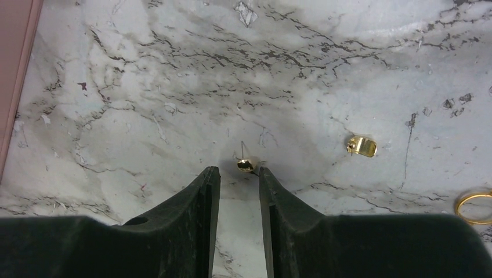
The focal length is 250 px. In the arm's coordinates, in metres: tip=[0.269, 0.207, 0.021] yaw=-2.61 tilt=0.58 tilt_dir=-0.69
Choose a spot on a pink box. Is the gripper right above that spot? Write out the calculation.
Pink box: pixel (13, 15)
Going straight down, the gripper lands at: (241, 167)
Offset right in the image: about -0.122 m
Offset up in the image: about 0.088 m
Image right, in the arm's axes = (cos(yaw), sin(yaw)) = (cos(-2.61), sin(-2.61)) = (-0.862, -0.507)
Image up, in the arm's axes = (-sin(yaw), cos(yaw)) = (0.507, -0.862)
Move = offset right * image right + offset up * image up = -0.122 * (-0.862, -0.507) + 0.088 * (0.507, -0.862) = (0.150, -0.014) m
Goal = tip + move = (0.269, 0.207) + (0.150, -0.014) = (0.419, 0.193) m
Length of the move = sqrt(0.150^2 + (-0.014)^2) = 0.151 m
Lined up (within 0.02 m)? 0.151 >= 0.02, so no
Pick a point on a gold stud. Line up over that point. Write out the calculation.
Gold stud: pixel (361, 145)
Going straight down, the gripper lands at: (241, 167)
Offset right in the image: about 0.067 m
Offset up in the image: about 0.019 m
Image right, in the arm's axes = (cos(yaw), sin(yaw)) = (cos(-2.61), sin(-2.61)) = (-0.862, -0.507)
Image up, in the arm's axes = (-sin(yaw), cos(yaw)) = (0.507, -0.862)
Move = offset right * image right + offset up * image up = 0.067 * (-0.862, -0.507) + 0.019 * (0.507, -0.862) = (-0.048, -0.050) m
Goal = tip + move = (0.269, 0.207) + (-0.048, -0.050) = (0.221, 0.157) m
Length of the move = sqrt((-0.048)^2 + (-0.050)^2) = 0.069 m
Lined up before moving (within 0.02 m)? 0.069 >= 0.02, so no
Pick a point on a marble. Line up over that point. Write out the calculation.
Marble: pixel (161, 83)
Going straight down, the gripper lands at: (241, 167)
Offset right in the image: about -0.047 m
Offset up in the image: about 0.050 m
Image right, in the arm's axes = (cos(yaw), sin(yaw)) = (cos(-2.61), sin(-2.61)) = (-0.862, -0.507)
Image up, in the arm's axes = (-sin(yaw), cos(yaw)) = (0.507, -0.862)
Move = offset right * image right + offset up * image up = -0.047 * (-0.862, -0.507) + 0.050 * (0.507, -0.862) = (0.066, -0.019) m
Goal = tip + move = (0.269, 0.207) + (0.066, -0.019) = (0.335, 0.188) m
Length of the move = sqrt(0.066^2 + (-0.019)^2) = 0.069 m
Lined up before moving (within 0.02 m)? 0.069 >= 0.02, so no
